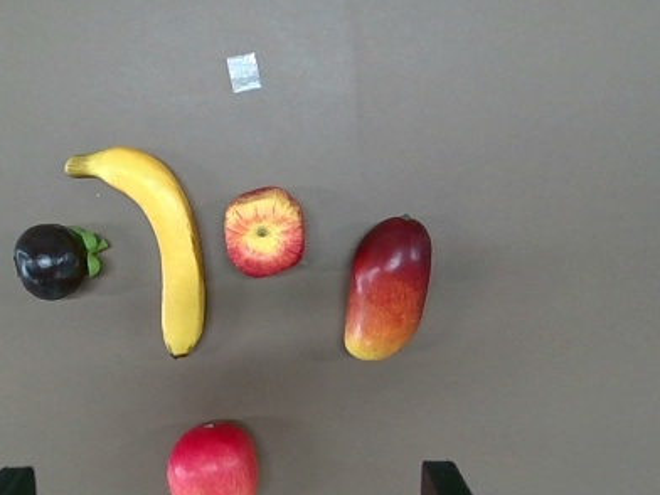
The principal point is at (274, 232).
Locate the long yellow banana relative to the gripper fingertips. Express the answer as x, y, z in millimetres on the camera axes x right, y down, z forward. (-107, -112, 362)
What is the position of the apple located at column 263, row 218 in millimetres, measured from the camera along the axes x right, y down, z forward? (-9, -11, 500)
